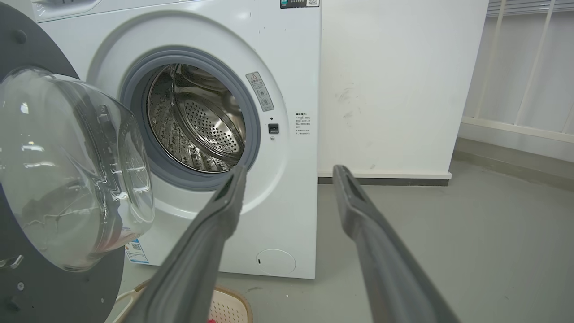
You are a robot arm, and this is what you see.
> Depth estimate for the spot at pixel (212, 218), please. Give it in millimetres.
83 mm, roughly.
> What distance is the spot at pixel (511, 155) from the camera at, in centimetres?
Roughly 135.3 cm.
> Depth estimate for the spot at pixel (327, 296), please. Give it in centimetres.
It's 63.5 cm away.
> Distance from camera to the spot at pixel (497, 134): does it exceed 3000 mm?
no
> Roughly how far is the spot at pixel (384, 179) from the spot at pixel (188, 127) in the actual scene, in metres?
approx 0.954 m
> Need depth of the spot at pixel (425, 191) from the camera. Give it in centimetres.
It's roughly 108.7 cm from the lens.
